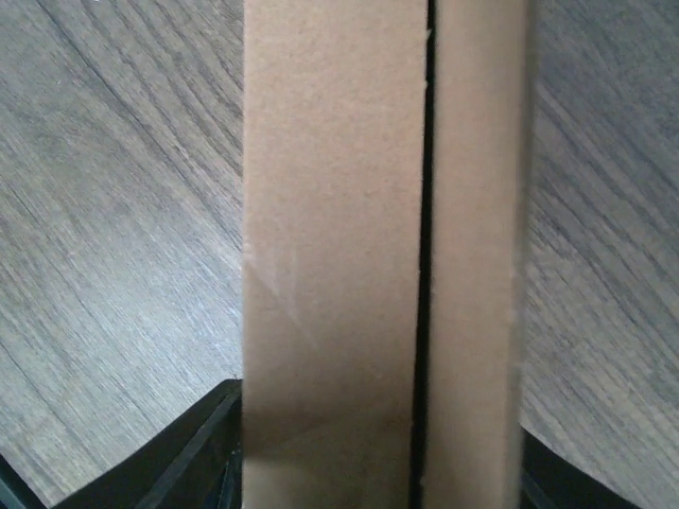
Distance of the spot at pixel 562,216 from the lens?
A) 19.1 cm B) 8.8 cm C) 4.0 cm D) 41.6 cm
A) 19.1 cm
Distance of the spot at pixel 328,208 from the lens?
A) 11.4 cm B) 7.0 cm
B) 7.0 cm
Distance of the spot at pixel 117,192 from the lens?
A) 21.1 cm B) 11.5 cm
A) 21.1 cm
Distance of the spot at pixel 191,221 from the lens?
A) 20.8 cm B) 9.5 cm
A) 20.8 cm
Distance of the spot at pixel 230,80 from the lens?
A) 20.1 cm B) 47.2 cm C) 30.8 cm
A) 20.1 cm
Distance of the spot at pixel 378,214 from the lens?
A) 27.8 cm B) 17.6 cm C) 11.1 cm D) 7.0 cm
D) 7.0 cm
